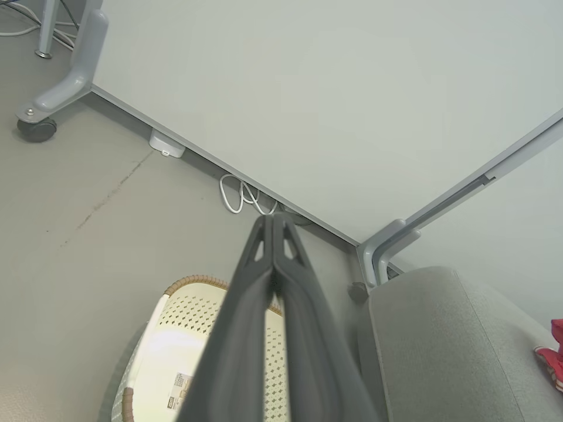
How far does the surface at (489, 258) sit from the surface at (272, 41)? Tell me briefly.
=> Around 101.8 cm, point to point.
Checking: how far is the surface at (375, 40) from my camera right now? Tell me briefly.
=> Approximately 59.1 cm.
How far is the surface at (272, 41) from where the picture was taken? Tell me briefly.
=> 60.3 cm or so.
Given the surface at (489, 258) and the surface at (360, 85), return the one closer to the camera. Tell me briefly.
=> The surface at (360, 85), by the look of it.
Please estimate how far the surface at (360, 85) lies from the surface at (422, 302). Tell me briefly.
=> Roughly 50.9 cm in a straight line.
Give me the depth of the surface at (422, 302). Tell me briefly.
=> Estimated at 62.8 cm.
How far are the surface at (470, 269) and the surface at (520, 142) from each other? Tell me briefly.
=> Close to 52.4 cm.
